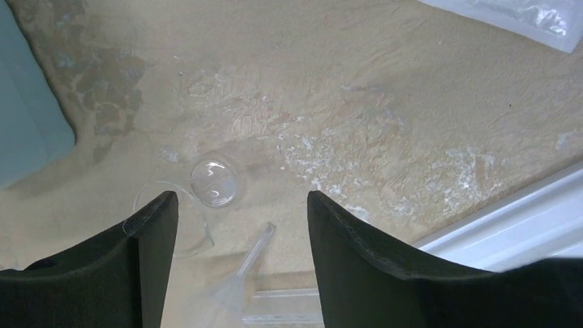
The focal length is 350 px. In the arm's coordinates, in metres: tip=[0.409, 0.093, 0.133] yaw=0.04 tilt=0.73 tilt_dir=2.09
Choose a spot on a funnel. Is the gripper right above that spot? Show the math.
Funnel: at (223, 300)
Spot straight below the gripper: (306, 142)
Error right in the image: about -0.073 m
Error up in the image: about -0.160 m
Image right, in the arm's axes = (cos(yaw), sin(yaw)) = (cos(0.04), sin(0.04)) = (0.999, 0.040)
Image up, in the arm's axes = (-sin(yaw), cos(yaw)) = (-0.040, 0.999)
Move = error right * image right + error up * image up = -0.073 * (0.999, 0.040) + (-0.160) * (-0.040, 0.999) = (-0.067, -0.163) m
Goal = tip + move = (0.409, 0.093) + (-0.067, -0.163) = (0.342, -0.070) m
Distance to move = sqrt((-0.067)^2 + (-0.163)^2) = 0.176 m
Lined up (within 0.02 m)? 0.176 >= 0.02, so no
